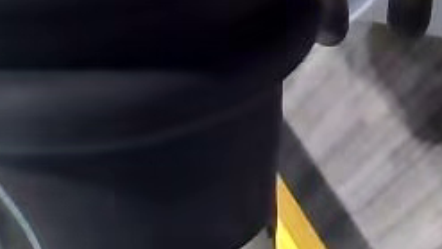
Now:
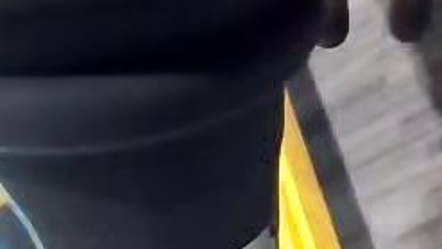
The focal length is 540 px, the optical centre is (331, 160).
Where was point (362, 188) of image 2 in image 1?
[369, 229]
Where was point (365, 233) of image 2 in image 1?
out of view
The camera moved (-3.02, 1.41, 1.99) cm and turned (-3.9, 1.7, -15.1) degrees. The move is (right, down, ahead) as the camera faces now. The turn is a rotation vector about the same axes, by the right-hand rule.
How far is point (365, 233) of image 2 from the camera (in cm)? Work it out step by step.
Match in image 1: out of view, so can't triangulate
Estimated depth ≈ 68.7 cm
